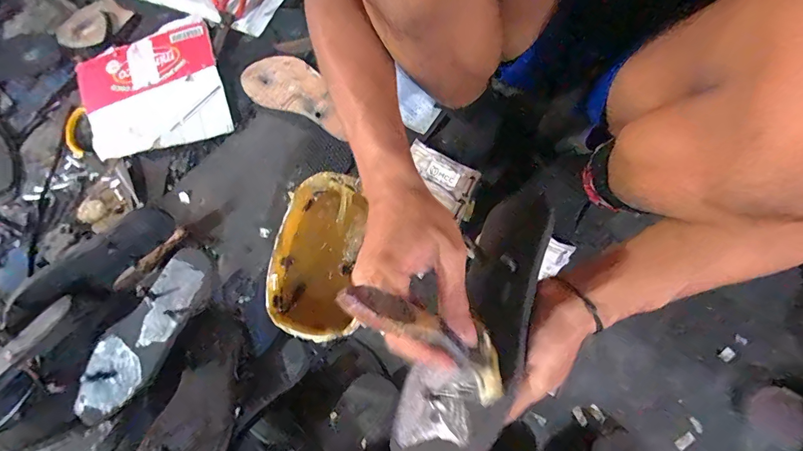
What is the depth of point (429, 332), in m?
0.24
